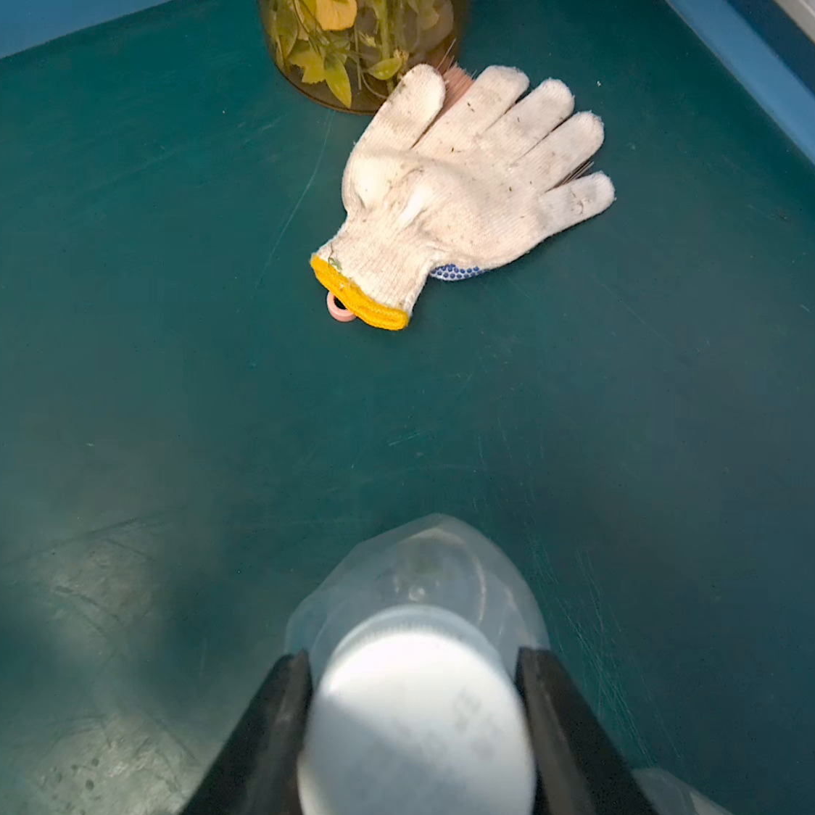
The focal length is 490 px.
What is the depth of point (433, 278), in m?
0.31
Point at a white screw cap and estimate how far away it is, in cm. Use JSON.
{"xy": [416, 745], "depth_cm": 7.8}
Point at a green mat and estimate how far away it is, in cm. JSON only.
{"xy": [3, 378], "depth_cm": 26.9}
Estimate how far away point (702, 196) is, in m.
0.35
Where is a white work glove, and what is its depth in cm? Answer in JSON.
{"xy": [460, 197], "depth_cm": 29.7}
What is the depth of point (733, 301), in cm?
32.3
